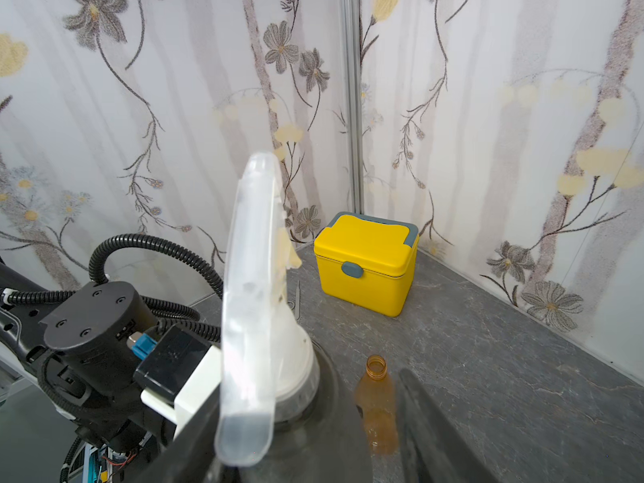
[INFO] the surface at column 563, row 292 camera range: 55.6 centimeters
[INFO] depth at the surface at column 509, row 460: 42.5 centimeters
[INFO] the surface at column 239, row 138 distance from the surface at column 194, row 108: 11.9 centimeters
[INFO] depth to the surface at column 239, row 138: 68.4 centimeters
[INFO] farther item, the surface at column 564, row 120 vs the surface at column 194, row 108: the surface at column 194, row 108
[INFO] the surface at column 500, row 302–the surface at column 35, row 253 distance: 102.4 centimeters
